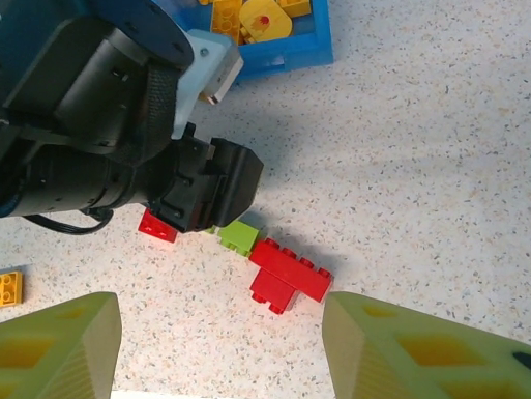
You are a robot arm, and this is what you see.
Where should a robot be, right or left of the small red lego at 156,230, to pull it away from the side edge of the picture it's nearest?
Right
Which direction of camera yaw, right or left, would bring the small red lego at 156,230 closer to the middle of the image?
Left
